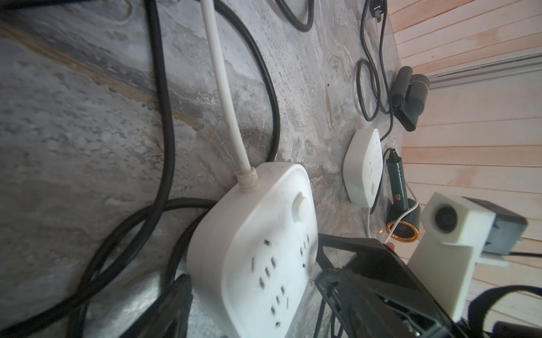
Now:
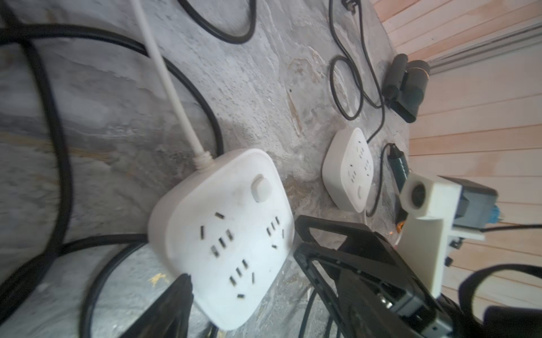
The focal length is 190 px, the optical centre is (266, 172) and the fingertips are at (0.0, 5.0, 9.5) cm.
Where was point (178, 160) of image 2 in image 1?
[245, 136]
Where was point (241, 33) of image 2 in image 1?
[303, 21]
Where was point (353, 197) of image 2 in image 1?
[368, 193]
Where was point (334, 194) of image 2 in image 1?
[350, 188]
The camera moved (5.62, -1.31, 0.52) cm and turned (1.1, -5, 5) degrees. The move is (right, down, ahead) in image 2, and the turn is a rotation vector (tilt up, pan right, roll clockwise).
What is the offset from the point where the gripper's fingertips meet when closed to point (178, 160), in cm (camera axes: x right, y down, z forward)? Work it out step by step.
In image 1: (245, 136)
Lens distortion: small
Without the rotation = (245, 136) rotated by (-1.1, 5, -5) degrees = (259, 141)
Shift in x = 259 - 178 = 81 px
Pixels from centre = 259 - 266 = -7 px
Depth = (focal length * move right - pixels from centre * move ahead) / shift = (190 * 5.62 - (-7) * 0.52) / 81 = (1067.8 - (-3.64)) / 81 = 1071.44 / 81 = 13.2 cm
Right of the camera = (x - centre x) * depth / focal length = (178 - 266) * 13.2 / 190 = -6.1 cm
Down from the camera = (y - centre y) * depth / focal length = (160 - 172) * 13.2 / 190 = -0.8 cm
Offset = (right, down, depth) - fingertips = (-6.1, -0.8, 13.2) - (0.0, 5.0, 9.5) = (-6.1, -5.8, 3.7) cm
Between the fingers? no
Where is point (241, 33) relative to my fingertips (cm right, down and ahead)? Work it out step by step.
In image 1: (303, 21)
Lens distortion: small
Without the rotation = (303, 21) rotated by (-1.1, 5, -5) degrees = (307, 21)
Shift in x = 307 - 241 = 66 px
Pixels from centre = 307 - 266 = 41 px
Depth = (focal length * move right - pixels from centre * move ahead) / shift = (190 * 5.62 - 41 * 0.52) / 66 = (1067.8 - 21.32) / 66 = 1046.48 / 66 = 15.9 cm
Right of the camera ≈ -2.1 cm
Down from the camera ≈ -11.0 cm
Offset = (right, down, depth) - fingertips = (-2.1, -11.0, 15.9) - (0.0, 5.0, 9.5) = (-2.1, -16.0, 6.4) cm
Between the fingers? no
